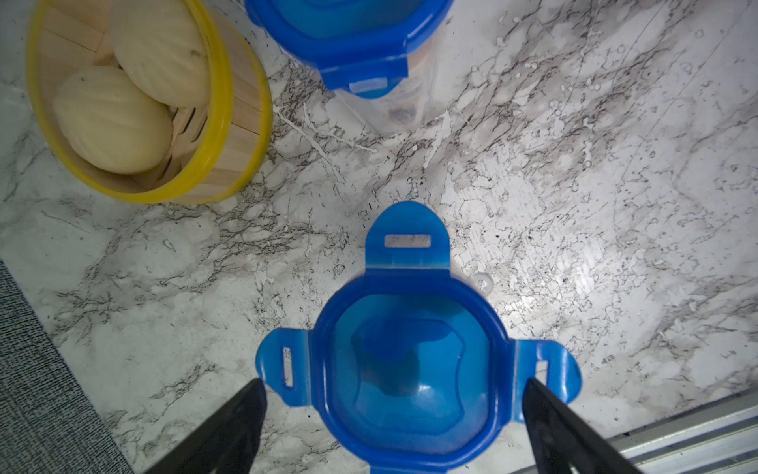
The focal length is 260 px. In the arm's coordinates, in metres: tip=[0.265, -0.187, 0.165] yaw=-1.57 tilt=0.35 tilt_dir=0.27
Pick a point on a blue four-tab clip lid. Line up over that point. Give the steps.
Blue four-tab clip lid: pixel (410, 349)
Where the gripper would land: (389, 381)
Offset right in the image ≈ 0.008 m
Offset up in the image ≈ 0.012 m
Image right, in the arm's axes = (cos(yaw), sin(yaw)) = (cos(-1.57), sin(-1.57)) = (0.001, -1.000)
Image up, in the arm's axes = (-sin(yaw), cos(yaw)) = (1.000, 0.001)
Move = offset right × image right + offset up × image up = 0.008 × (0.001, -1.000) + 0.012 × (1.000, 0.001) = (0.012, -0.008) m
Goal = tip + move = (0.265, -0.187) + (0.012, -0.008) = (0.277, -0.195) m
Length of the move = √(0.012² + (-0.008)²) = 0.014 m
Lined up already (within 0.02 m)? 0.014 < 0.02, so yes
